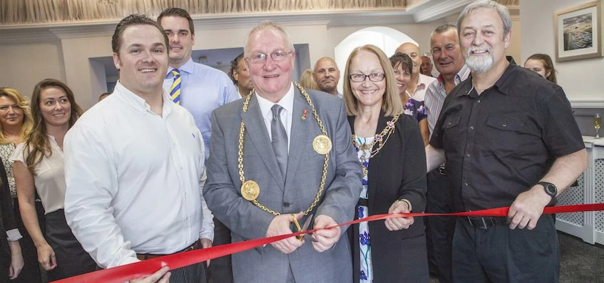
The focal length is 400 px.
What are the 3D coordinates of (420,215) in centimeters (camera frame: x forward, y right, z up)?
(203, 60, -37)

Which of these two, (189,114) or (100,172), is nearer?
(100,172)

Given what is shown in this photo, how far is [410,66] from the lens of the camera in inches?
153

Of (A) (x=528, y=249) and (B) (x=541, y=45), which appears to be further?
(B) (x=541, y=45)

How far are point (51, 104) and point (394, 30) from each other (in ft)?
21.3

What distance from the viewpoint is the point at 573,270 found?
3.83m

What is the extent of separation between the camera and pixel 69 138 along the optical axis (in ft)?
5.25

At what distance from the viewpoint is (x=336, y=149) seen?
6.13ft

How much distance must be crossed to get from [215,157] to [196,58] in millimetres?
6772

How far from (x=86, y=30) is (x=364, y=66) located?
6245 mm

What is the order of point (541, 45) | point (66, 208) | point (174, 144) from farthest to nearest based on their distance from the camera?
point (541, 45) → point (174, 144) → point (66, 208)

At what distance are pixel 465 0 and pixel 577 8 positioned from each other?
186cm

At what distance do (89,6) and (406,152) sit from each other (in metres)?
6.55

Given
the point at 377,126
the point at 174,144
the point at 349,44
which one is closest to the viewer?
the point at 174,144

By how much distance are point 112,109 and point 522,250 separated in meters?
2.00

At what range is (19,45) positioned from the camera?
6984 mm

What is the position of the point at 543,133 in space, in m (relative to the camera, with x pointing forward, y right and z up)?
(1.96, 1.17, 0.04)

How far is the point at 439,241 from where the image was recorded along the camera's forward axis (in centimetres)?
351

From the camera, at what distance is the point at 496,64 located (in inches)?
82.8

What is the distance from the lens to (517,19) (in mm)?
8758

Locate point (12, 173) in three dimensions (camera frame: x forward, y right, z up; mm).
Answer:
(3334, -2398, -263)

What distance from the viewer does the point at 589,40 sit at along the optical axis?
4.70m

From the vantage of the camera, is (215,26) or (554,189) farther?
(215,26)
